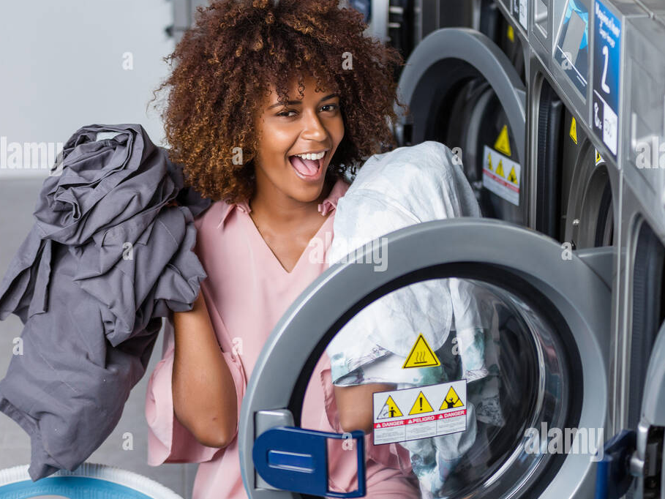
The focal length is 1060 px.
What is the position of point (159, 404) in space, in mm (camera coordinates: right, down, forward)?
(-275, 245, 1670)

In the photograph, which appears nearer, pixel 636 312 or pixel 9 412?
pixel 636 312

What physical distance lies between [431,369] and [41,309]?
56 centimetres

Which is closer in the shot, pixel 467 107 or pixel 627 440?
pixel 627 440

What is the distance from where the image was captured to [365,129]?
177cm

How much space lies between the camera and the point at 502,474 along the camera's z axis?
154 centimetres

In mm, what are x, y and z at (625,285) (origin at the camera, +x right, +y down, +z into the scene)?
(342, 42, 1230)

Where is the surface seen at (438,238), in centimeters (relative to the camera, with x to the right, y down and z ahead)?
(13, -1, 128)

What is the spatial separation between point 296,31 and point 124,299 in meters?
0.50

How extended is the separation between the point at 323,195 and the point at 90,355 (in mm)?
482

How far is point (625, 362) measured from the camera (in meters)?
1.27

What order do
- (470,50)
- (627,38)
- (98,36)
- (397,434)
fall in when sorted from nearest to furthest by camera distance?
(627,38)
(397,434)
(470,50)
(98,36)

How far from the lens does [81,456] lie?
1.54m

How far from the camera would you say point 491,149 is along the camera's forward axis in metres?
2.32

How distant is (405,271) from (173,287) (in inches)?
15.1

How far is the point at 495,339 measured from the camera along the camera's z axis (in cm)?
150

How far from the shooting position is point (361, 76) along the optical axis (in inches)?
67.6

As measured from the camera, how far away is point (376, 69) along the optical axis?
176 centimetres

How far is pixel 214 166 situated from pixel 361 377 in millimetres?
412

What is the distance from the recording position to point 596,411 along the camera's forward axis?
141cm

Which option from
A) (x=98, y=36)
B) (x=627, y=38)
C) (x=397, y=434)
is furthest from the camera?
(x=98, y=36)

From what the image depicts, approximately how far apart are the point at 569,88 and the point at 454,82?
0.95 meters

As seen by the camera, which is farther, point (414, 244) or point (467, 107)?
point (467, 107)
